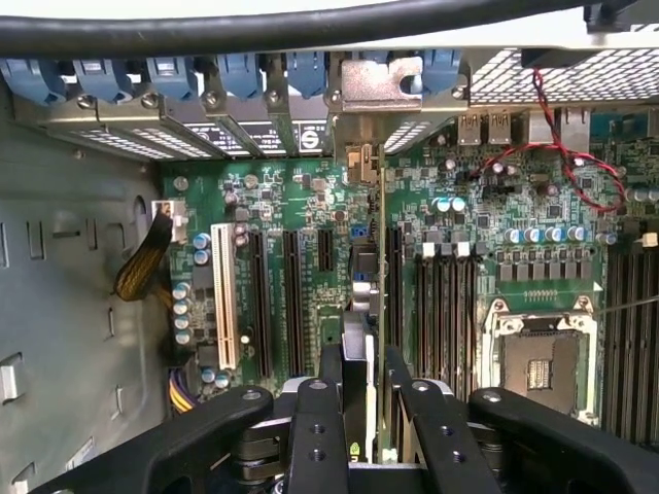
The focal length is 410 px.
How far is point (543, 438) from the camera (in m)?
0.088
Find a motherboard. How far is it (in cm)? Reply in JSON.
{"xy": [299, 205], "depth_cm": 24.6}
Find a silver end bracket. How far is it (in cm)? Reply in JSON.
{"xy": [377, 85], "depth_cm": 11.8}
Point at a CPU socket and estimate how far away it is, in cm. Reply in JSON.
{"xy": [540, 371], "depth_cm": 26.0}
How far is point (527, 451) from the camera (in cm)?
9.3
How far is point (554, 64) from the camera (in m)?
0.115
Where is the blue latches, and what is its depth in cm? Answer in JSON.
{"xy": [242, 72], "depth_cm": 11.9}
